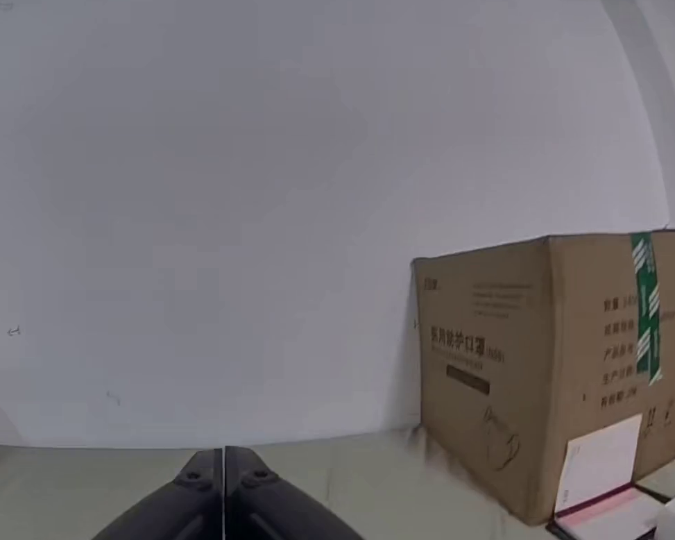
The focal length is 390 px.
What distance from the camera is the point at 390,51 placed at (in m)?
1.23

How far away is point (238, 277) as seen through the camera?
3.582 ft

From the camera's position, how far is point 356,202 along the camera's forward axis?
117.6 centimetres

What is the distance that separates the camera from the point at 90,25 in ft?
3.36

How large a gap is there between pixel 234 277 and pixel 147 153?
1.527ft

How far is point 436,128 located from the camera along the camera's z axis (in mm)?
1242

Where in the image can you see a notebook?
(601, 523)

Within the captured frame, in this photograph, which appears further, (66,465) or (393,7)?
(393,7)

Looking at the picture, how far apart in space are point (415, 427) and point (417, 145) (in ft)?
2.83

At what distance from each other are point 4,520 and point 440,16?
1.98 meters

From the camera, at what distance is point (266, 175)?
1123mm

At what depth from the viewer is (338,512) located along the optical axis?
2.251ft

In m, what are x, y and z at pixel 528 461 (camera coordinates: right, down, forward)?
(0.372, 0.329, 0.629)

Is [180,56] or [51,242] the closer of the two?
[51,242]

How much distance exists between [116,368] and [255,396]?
16.74 inches

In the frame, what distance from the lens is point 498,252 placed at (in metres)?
0.75

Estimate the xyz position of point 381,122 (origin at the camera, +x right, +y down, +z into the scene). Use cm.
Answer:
(15.6, -45.9, 120.5)
